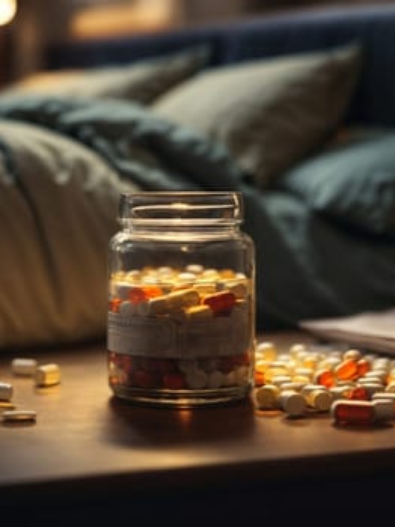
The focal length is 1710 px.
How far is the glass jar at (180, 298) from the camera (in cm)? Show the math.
Edge pixels: (180, 192), (180, 406)
Real size ≈ 8.6 cm
Size in pixels = 406 - 192 = 214 px
Distance from the camera = focal length · real size / size in pixels = 1710 · 8.6 / 214 = 68.7 cm
